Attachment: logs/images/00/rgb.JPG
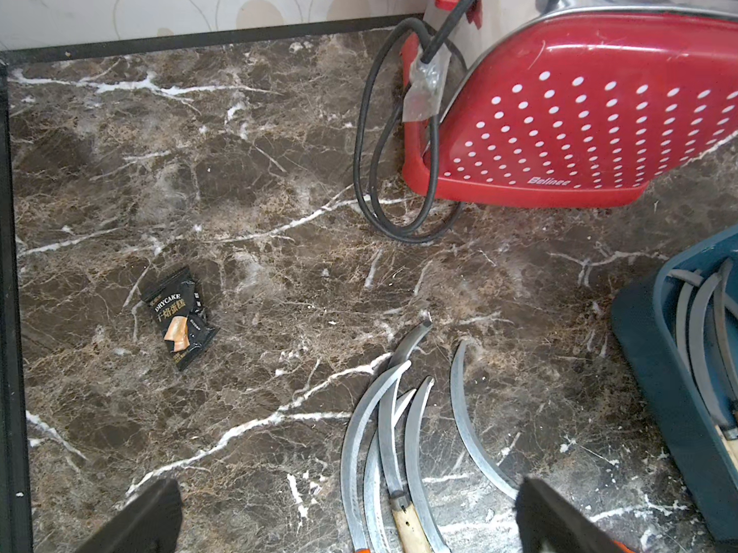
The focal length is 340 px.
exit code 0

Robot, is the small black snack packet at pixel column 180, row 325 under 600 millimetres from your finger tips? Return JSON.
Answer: {"value": true}
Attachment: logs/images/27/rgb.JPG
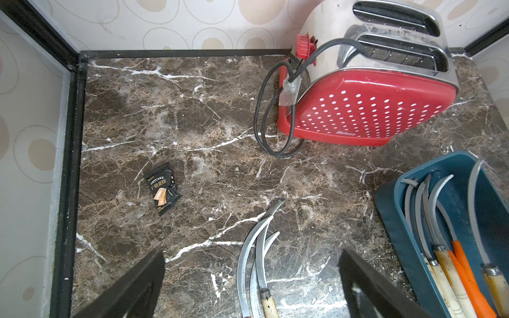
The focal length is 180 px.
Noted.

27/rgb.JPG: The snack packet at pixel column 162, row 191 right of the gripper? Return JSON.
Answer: {"value": false}
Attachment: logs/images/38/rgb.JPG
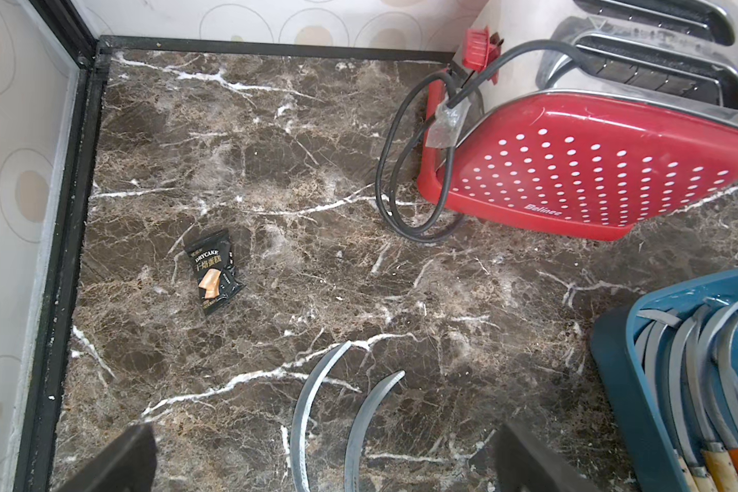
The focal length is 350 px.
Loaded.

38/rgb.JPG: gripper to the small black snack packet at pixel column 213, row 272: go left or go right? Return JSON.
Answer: {"value": "left"}
